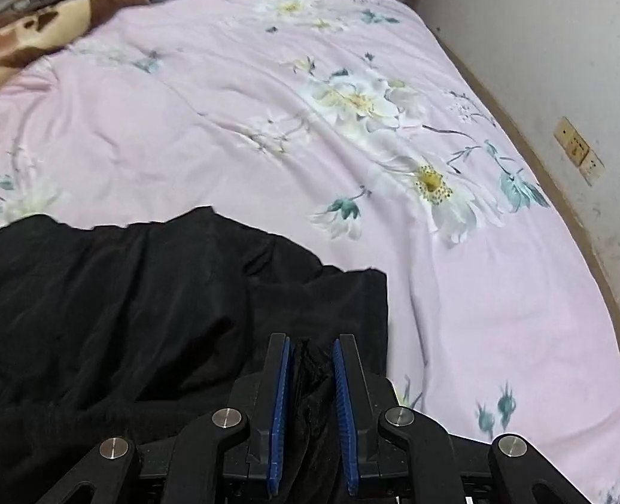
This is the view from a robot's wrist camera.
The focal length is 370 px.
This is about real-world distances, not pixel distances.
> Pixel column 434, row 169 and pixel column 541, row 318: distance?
It comes to 20.8 centimetres.
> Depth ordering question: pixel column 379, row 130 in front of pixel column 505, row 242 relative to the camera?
nope
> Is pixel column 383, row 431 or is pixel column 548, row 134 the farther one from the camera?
Pixel column 548, row 134 is more distant.
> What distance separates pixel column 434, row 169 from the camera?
Its depth is about 41.0 centimetres.
